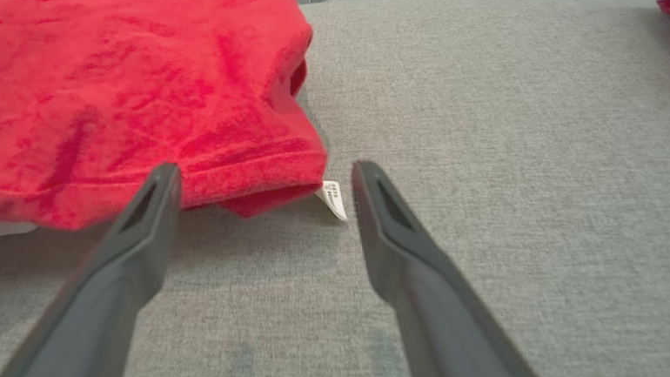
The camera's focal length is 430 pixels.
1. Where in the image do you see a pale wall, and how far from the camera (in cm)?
This photo doesn't show any pale wall.
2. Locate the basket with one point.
I can't see the basket here.
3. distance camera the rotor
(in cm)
I can't spot any rotor.
4. Any small white label in view?
yes
5. I'm wondering how far the surface at (27, 76) is from the surface at (253, 314). (in cm)
The estimated distance from the surface at (27, 76) to the surface at (253, 314) is 12.0 cm.
